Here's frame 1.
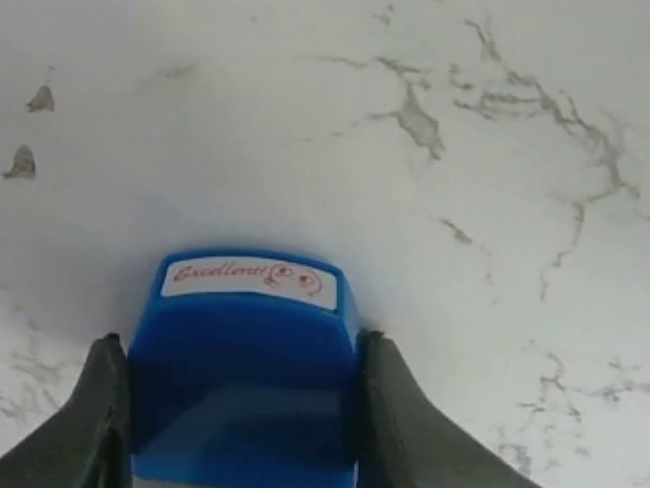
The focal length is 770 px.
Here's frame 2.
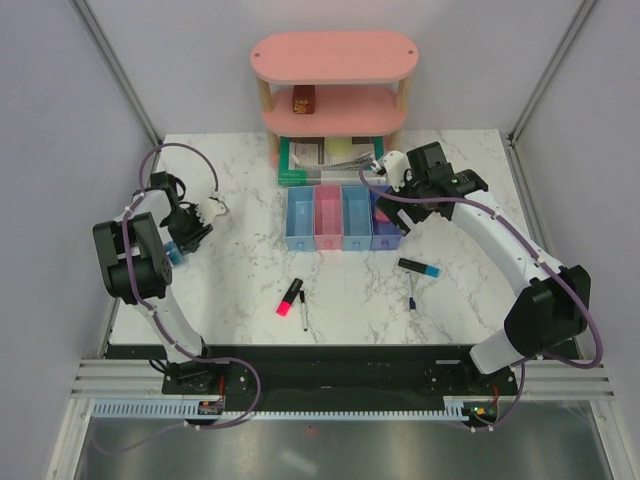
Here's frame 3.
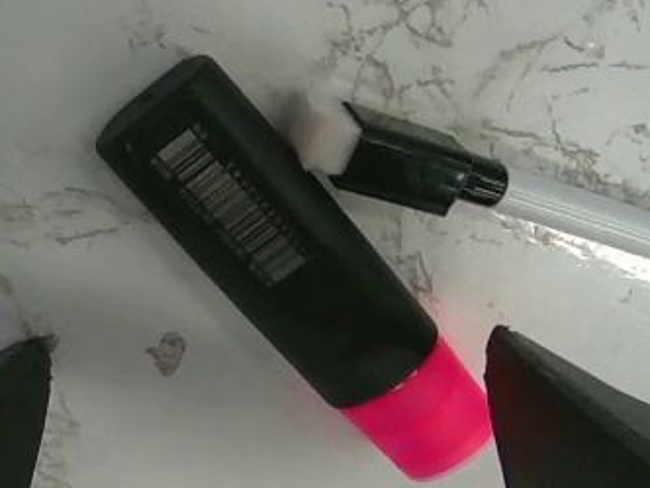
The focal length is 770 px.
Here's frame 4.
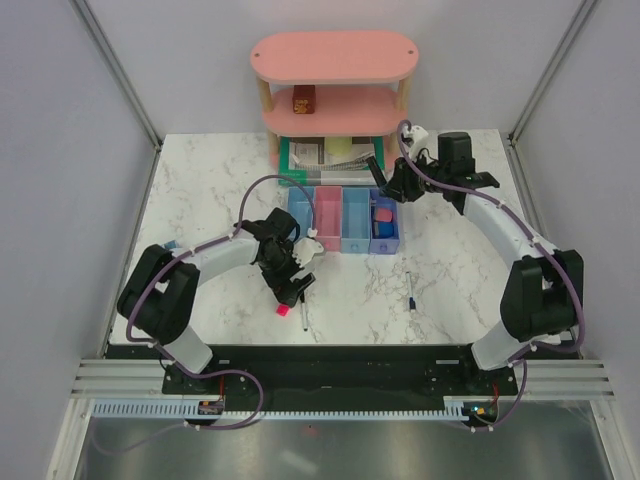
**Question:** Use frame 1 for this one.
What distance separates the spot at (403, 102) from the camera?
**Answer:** Close to 12.2 centimetres.

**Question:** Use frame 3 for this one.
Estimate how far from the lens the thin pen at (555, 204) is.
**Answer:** Its depth is about 15.3 centimetres.

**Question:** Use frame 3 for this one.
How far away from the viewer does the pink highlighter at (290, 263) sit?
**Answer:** I'd say 13.5 centimetres.

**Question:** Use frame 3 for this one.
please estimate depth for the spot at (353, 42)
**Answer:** It's 13.2 centimetres away.

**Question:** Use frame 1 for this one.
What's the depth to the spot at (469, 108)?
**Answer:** Roughly 12.3 centimetres from the viewpoint.

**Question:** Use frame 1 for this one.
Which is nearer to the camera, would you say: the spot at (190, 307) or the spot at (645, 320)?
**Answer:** the spot at (190, 307)

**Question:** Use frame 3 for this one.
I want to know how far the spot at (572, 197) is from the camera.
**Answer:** Approximately 15.4 centimetres.

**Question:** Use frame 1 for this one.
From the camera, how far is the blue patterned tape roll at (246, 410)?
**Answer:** 13.1 centimetres, roughly.

